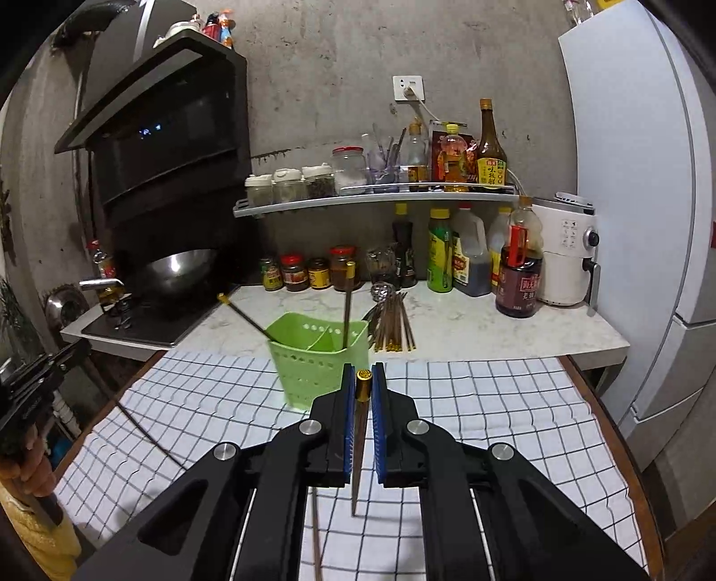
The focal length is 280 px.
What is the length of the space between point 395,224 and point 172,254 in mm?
874

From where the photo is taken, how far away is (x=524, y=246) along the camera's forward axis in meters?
0.551

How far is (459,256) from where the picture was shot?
733 mm

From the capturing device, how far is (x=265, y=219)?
84.3 centimetres

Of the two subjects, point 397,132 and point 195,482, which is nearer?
point 195,482

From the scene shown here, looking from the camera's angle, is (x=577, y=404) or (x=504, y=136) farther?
(x=504, y=136)

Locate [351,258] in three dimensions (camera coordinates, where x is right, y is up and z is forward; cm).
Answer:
(-3.2, 13.6, 80.2)

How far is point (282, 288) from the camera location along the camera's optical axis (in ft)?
2.962

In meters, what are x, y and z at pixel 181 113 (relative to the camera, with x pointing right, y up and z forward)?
(-0.629, 0.669, 0.623)

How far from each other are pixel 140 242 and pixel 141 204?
178 millimetres

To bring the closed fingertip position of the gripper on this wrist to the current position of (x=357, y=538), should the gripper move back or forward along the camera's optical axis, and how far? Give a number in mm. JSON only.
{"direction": "forward", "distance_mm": 90}

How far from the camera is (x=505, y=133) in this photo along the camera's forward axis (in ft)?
2.062

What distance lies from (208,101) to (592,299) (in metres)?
1.290

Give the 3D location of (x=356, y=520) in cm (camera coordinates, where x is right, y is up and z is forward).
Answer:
(-0.6, -24.3, 24.2)

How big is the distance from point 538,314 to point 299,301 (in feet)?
2.210

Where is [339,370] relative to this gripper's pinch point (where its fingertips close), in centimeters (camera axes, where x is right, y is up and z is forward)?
(-3.0, -4.7, 21.7)

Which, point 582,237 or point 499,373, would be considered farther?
point 582,237

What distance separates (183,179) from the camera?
76.1 centimetres

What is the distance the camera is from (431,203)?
0.736 meters

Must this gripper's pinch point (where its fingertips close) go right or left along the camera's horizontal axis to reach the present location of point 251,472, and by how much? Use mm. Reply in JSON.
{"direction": "left", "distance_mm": 30}

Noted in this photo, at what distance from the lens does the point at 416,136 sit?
625mm

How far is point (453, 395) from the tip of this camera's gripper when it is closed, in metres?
0.341

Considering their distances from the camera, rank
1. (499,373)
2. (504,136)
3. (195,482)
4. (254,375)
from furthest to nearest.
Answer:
(504,136) > (254,375) > (499,373) > (195,482)

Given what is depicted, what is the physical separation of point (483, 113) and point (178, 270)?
3.705 feet

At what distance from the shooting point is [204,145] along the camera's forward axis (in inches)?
27.04

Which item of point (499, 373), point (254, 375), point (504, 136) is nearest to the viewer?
point (499, 373)

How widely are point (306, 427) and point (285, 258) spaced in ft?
2.703
